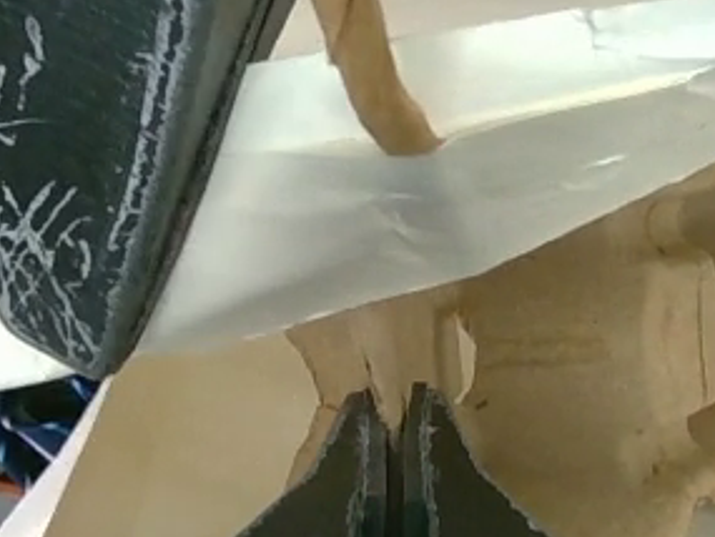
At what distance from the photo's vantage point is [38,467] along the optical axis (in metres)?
0.56

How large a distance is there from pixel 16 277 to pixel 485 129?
0.05 meters

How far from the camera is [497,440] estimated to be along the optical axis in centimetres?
19.9

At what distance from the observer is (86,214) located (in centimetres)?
9.3

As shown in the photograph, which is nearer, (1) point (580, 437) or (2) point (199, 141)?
(2) point (199, 141)

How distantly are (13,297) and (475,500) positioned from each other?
0.165 ft

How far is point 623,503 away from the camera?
19.7 cm

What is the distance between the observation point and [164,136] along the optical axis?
0.09 m

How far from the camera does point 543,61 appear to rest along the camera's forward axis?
3.78 inches

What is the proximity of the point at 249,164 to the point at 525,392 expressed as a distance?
0.383 ft

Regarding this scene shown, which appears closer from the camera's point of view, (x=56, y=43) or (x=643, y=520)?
(x=56, y=43)

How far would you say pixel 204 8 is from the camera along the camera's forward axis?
0.256 ft

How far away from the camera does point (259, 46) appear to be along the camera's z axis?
95 millimetres

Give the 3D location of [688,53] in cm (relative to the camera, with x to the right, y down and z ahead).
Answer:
(3.2, -2.1, 9.4)

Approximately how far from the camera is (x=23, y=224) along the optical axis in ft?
0.31

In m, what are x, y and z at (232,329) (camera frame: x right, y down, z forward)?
(-0.014, 0.007, 0.108)

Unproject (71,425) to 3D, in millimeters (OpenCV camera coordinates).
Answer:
(-159, 88, 557)

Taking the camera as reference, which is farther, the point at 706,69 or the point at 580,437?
the point at 580,437

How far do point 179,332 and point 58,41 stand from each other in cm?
3.5
